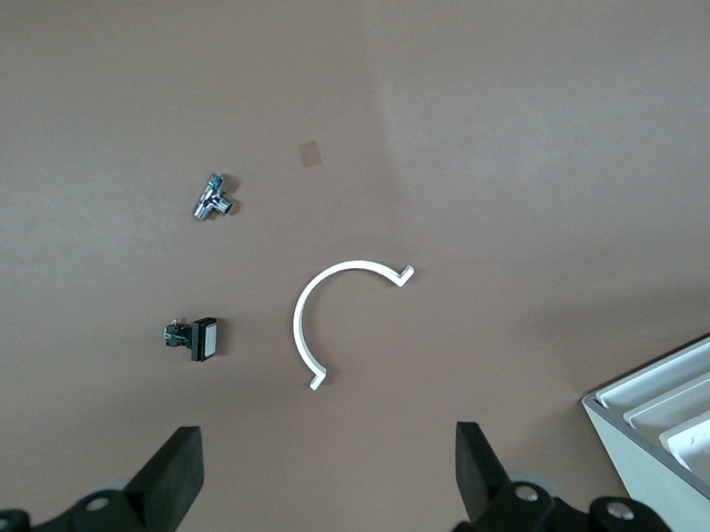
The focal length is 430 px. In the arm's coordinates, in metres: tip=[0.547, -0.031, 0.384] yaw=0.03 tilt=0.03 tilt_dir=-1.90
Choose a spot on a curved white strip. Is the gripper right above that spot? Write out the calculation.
Curved white strip: pixel (353, 265)
Going straight down, the gripper lands at: (353, 284)
Offset right in the image ≈ 0.000 m
Offset up in the image ≈ 0.026 m
Image right, in the arm's axes = (cos(yaw), sin(yaw)) = (cos(0.03), sin(0.03)) = (1.000, 0.030)
Image up, in the arm's axes = (-sin(yaw), cos(yaw)) = (-0.030, 1.000)
Move = offset right · image right + offset up · image up = 0.000 · (1.000, 0.030) + 0.026 · (-0.030, 1.000) = (-0.001, 0.026) m
Target = tip + move = (0.547, -0.031) + (-0.001, 0.026) = (0.546, -0.005) m
Distance to move = √((-0.001)² + 0.026²) = 0.026 m
Lined up (within 0.02 m)? 0.026 ≥ 0.02, so no
